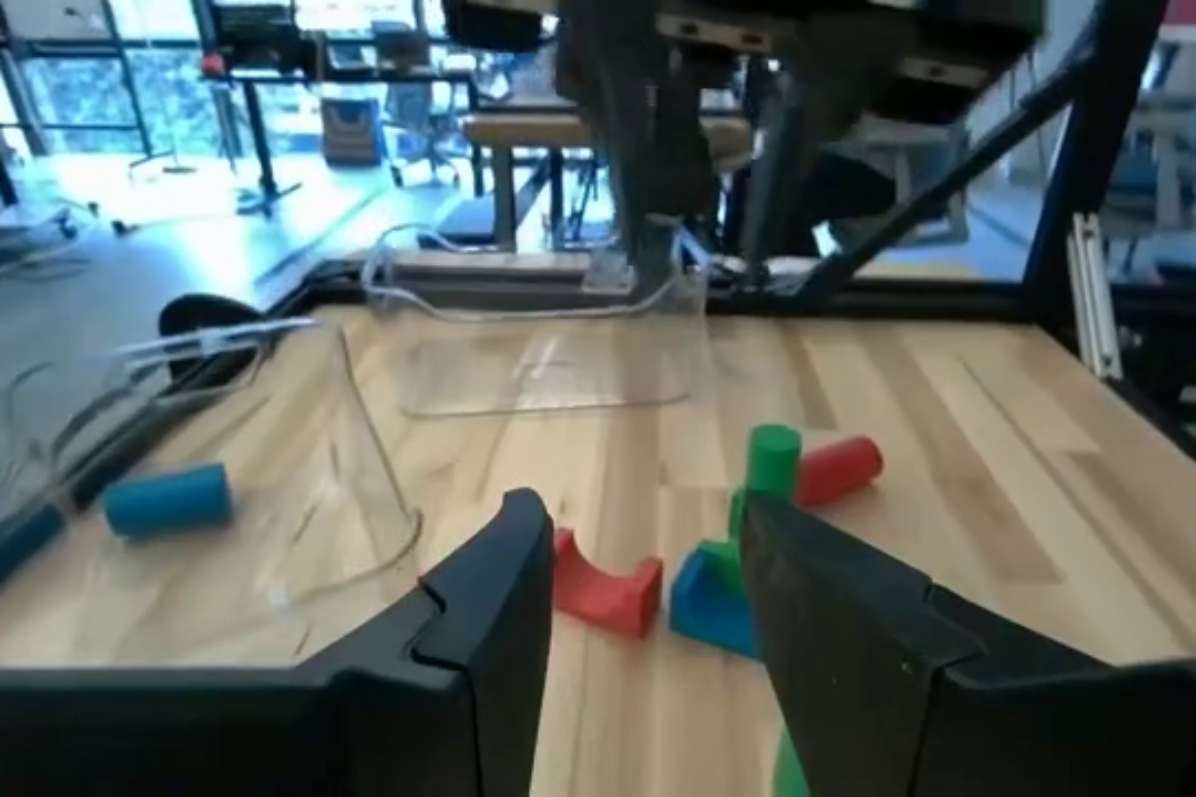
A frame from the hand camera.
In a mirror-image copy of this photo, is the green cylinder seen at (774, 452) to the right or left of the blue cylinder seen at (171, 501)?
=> Left
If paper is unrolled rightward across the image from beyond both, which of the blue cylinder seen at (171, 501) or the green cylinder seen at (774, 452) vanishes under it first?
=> The blue cylinder
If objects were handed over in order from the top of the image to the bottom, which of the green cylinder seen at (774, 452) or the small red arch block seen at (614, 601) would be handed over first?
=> The green cylinder
